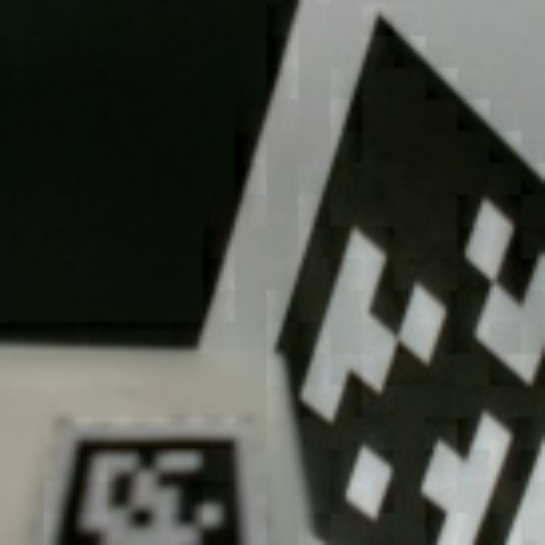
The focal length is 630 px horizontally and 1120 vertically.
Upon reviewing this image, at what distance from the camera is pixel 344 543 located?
4.24 inches

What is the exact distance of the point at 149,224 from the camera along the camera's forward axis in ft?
0.32

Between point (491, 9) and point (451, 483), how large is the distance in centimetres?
4.6

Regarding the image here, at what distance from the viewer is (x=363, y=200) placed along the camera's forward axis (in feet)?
0.32

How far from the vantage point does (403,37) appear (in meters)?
0.09

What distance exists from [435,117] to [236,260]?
0.109 ft

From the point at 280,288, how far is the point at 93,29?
0.03 metres

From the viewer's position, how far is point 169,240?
0.10m

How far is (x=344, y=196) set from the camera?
0.10m

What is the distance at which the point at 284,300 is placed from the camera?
0.326ft

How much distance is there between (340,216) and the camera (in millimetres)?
98

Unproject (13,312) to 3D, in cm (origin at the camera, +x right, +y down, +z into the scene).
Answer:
(-3.8, 0.3, 9.7)

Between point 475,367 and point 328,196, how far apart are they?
0.102 ft

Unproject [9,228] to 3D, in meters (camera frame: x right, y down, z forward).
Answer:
(-0.037, -0.004, 0.095)

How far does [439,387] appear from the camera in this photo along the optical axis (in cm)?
10.4

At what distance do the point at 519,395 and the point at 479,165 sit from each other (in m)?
0.03

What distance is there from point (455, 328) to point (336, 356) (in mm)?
20

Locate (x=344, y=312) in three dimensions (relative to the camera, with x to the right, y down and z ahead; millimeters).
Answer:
(12, 4, 100)
